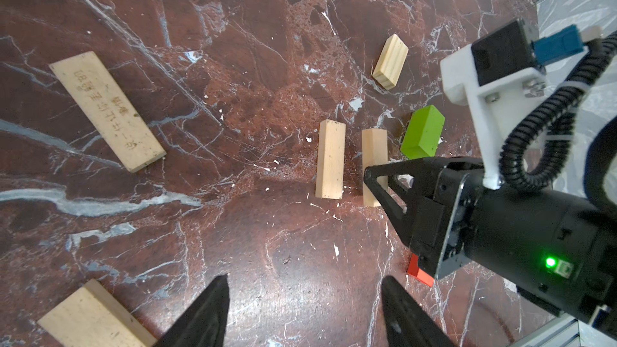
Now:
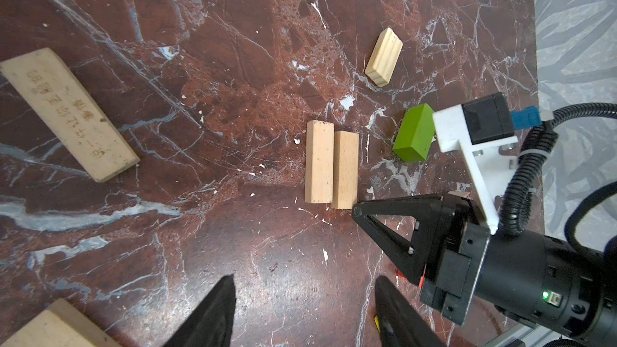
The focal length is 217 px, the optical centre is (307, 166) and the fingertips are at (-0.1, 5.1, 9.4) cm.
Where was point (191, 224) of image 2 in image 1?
[211, 215]
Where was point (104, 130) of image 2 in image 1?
[136, 124]
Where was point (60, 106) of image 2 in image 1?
[101, 102]
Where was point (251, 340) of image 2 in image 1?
[265, 330]
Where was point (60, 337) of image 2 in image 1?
[93, 314]
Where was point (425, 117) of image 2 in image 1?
[431, 118]
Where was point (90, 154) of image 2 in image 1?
[124, 146]
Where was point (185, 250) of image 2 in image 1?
[205, 239]
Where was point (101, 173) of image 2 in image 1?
[133, 163]
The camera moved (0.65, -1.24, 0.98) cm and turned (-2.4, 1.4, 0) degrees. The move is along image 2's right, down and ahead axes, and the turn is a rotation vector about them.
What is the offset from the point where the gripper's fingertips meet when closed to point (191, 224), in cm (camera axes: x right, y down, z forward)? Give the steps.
Same point in image 1: (211, 215)
Lens distortion: small
Corrected for the turn = (211, 215) rotated by (2.4, -1.4, 0) degrees = (205, 206)
Disparity in y = 206 - 224 = -18 px
Pixels from centre = 206 - 166 = 40 px
Depth = (focal length · move down - pixels from centre · move ahead) / disparity = (217 · (-1.24) - 40 · 0.98) / (-18) = (-269.08 - 39.2) / (-18) = -308.28 / (-18) = 17.1 cm
Right of the camera ≈ -9.1 cm
Down from the camera ≈ 4.3 cm
Offset = (right, down, depth) - fingertips = (-9.1, 4.3, 17.1) - (-0.1, 5.1, 9.4) = (-9.0, -0.8, 7.7) cm
Between the fingers? no
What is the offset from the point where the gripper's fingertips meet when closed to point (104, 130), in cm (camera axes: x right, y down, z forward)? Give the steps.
Same point in image 1: (136, 124)
Lens distortion: small
Corrected for the turn = (136, 124) rotated by (2.4, -1.4, 0) degrees = (126, 114)
Disparity in x = 126 - 104 = 22 px
Pixels from centre = 126 - 307 = -181 px
Depth = (focal length · move right - pixels from centre · move ahead) / disparity = (217 · 0.65 - (-181) · 0.98) / 22 = (141.05 - (-177.38)) / 22 = 318.43 / 22 = 14.5 cm
Right of the camera = (x - centre x) · depth / focal length = (104 - 307) · 14.5 / 217 = -13.6 cm
Down from the camera = (y - centre y) · depth / focal length = (130 - 166) · 14.5 / 217 = -2.4 cm
Offset = (right, down, depth) - fingertips = (-13.6, -2.4, 14.5) - (-0.1, 5.1, 9.4) = (-13.5, -7.5, 5.1) cm
Between the fingers? no
